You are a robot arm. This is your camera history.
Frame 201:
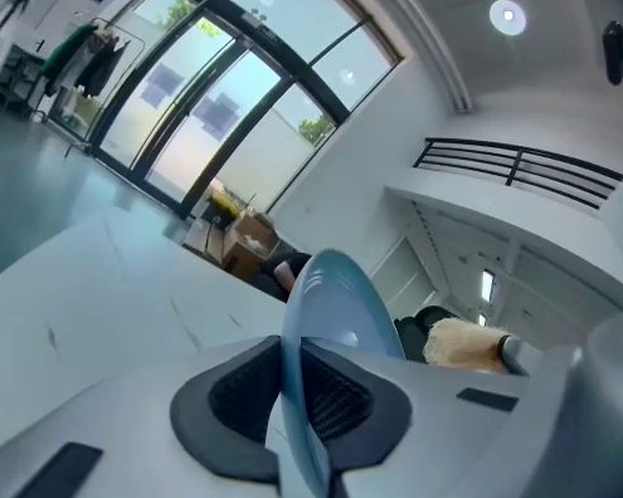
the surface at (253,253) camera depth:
1.78 meters
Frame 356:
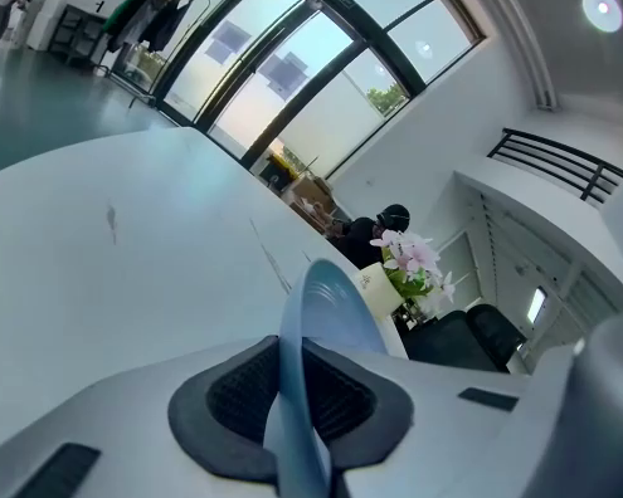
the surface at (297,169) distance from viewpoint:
2.45 meters
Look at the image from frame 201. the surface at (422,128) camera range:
2.85 meters
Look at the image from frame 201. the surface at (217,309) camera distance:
0.33 meters
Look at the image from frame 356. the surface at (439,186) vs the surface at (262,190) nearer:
The surface at (262,190)
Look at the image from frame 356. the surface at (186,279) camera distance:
0.13 meters
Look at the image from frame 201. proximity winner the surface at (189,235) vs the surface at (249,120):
The surface at (189,235)
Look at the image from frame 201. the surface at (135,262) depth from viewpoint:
0.24 meters
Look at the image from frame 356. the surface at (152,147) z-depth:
0.18 meters
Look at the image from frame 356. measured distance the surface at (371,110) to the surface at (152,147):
2.79 meters
